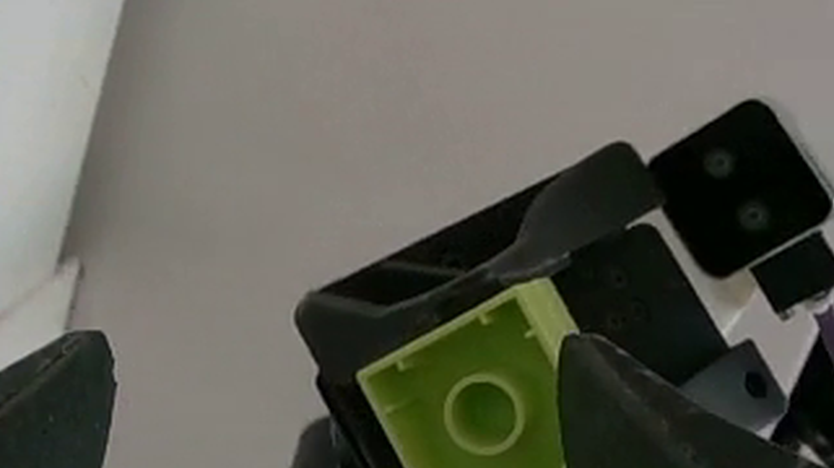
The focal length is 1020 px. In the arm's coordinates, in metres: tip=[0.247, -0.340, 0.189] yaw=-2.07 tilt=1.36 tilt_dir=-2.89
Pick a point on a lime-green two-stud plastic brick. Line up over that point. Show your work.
Lime-green two-stud plastic brick: at (466, 396)
Where the gripper would land: left of the picture
Offset right in the picture ≈ -0.006 m, ignoring height (the point only appears right of the landing spot because of the viewpoint)
Offset up in the picture ≈ -0.019 m
Picture right, in the arm's axes = (cos(yaw), sin(yaw)) = (cos(-2.07), sin(-2.07)) = (-0.479, -0.878)
Picture up, in the arm's axes = (-sin(yaw), cos(yaw)) = (0.878, -0.479)
Move = offset right × picture right + offset up × picture up = -0.006 × (-0.479, -0.878) + (-0.019) × (0.878, -0.479) = (-0.014, 0.014) m
Target = tip + move = (0.247, -0.340) + (-0.014, 0.014) = (0.233, -0.326) m
Length of the move = √((-0.014)² + 0.014²) = 0.01980 m
Already lined up (within 0.02 m)? 0.01980 < 0.02, so yes
